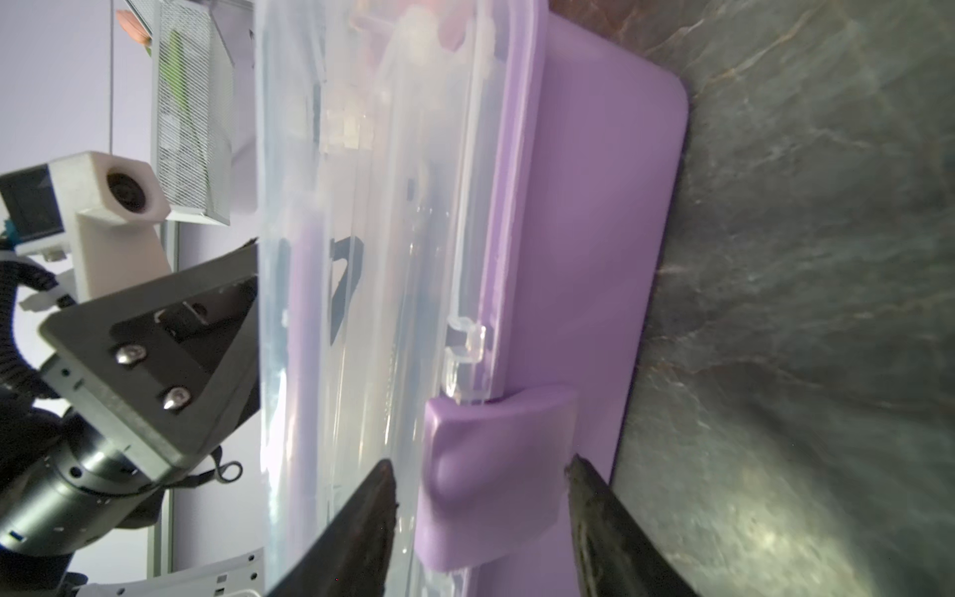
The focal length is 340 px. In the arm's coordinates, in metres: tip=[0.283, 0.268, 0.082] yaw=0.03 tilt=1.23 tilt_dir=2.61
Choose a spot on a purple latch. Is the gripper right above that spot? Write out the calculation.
Purple latch: pixel (490, 430)
Where the gripper would land: (485, 481)
Gap right in the image: about 0.007 m
Gap up in the image: about 0.016 m
Image right, in the arm's axes = (cos(yaw), sin(yaw)) = (cos(0.03), sin(0.03)) = (1.000, 0.030)
Image up, in the arm's axes = (-sin(yaw), cos(yaw)) = (-0.030, 1.000)
Move = gap right * image right + gap up * image up = 0.007 * (1.000, 0.030) + 0.016 * (-0.030, 1.000) = (0.007, 0.016) m
Goal = tip + move = (0.283, 0.268) + (0.007, 0.016) = (0.290, 0.284) m
Length of the move = sqrt(0.007^2 + 0.016^2) = 0.017 m
Lined up (within 0.02 m)? 0.017 < 0.02, so yes
